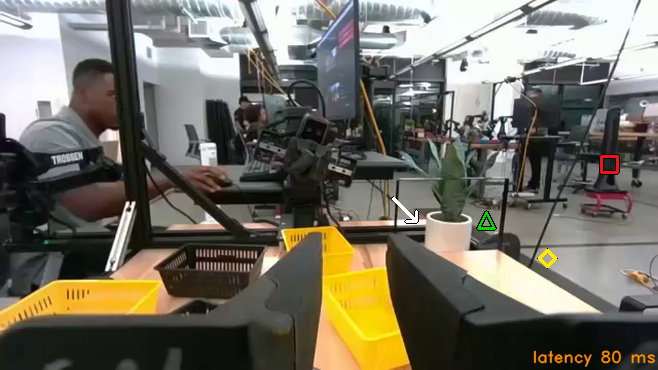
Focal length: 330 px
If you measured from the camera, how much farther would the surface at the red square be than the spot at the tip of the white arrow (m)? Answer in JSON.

{"answer_m": 2.63}

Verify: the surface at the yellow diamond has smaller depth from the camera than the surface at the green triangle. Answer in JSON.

{"answer": true}

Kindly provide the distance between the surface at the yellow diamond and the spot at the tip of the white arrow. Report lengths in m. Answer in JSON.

{"answer_m": 2.37}

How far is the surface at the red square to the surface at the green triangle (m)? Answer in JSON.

{"answer_m": 1.44}

